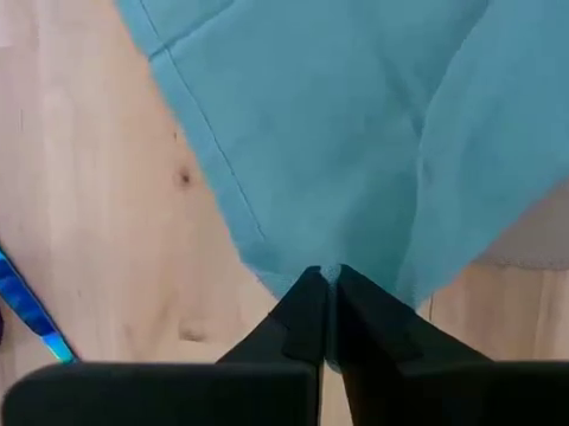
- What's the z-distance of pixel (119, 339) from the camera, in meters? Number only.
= 0.243
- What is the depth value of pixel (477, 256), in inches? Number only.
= 7.5
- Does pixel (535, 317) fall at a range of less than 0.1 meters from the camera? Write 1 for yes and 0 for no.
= 0
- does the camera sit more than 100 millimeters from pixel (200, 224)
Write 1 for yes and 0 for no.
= 1
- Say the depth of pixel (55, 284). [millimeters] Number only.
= 249
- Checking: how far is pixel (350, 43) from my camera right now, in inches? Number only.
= 7.3
